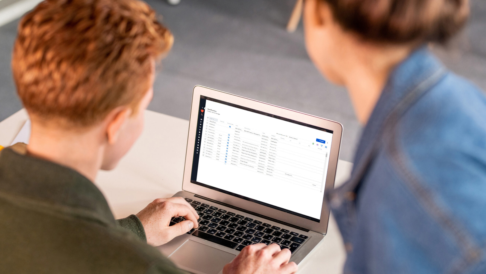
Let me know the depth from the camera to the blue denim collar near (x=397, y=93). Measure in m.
0.97m
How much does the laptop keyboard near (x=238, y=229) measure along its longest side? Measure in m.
0.26m
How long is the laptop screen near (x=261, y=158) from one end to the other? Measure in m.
0.28m
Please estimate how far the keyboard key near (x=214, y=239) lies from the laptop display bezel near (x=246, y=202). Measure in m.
0.11m
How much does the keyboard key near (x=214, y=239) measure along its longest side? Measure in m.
0.09m
